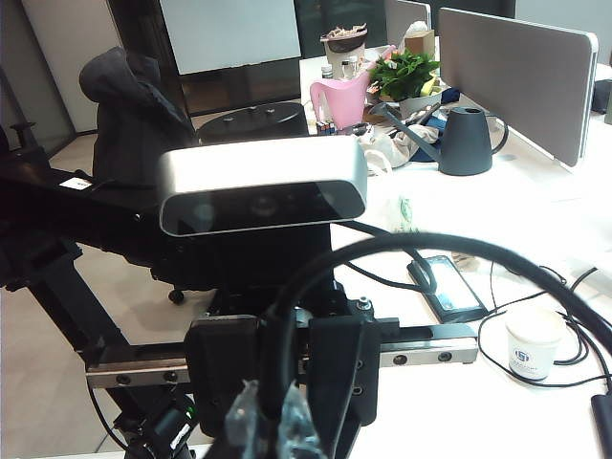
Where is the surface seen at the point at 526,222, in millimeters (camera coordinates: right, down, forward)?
(482, -13, 980)

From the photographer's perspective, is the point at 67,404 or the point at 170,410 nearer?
the point at 170,410

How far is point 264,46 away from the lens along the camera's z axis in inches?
170.89

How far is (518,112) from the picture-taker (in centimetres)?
136.3

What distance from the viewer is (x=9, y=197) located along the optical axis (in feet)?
1.299

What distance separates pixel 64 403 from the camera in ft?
5.725

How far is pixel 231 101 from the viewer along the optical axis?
4689mm

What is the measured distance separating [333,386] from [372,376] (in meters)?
0.032

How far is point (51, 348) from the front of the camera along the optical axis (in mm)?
2058

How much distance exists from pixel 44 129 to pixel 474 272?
500.9cm

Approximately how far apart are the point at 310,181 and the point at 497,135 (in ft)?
4.614

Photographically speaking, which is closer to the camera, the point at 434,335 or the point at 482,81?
the point at 434,335

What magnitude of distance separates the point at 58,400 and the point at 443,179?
5.615 feet

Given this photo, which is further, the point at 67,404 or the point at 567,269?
the point at 67,404

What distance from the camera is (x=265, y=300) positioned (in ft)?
0.691

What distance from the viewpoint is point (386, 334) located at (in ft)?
0.663

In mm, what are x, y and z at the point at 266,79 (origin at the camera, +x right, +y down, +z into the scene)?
(-477, -1561, 4587)

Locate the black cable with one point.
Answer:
(402, 244)
